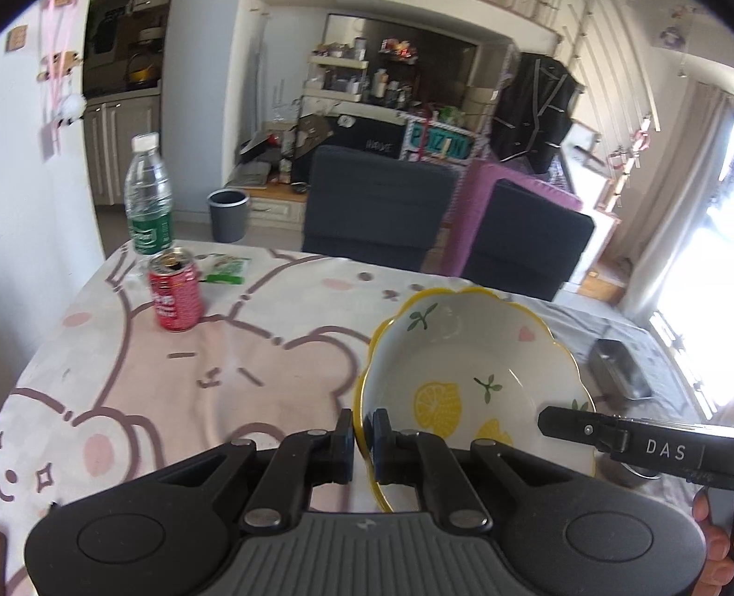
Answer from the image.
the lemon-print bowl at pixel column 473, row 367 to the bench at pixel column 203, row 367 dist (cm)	31.9
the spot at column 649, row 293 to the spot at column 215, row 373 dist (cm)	310.4
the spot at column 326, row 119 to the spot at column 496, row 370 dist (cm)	201.0
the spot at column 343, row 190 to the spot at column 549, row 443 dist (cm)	82.8
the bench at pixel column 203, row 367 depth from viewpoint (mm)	378
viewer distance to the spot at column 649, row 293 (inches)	85.9
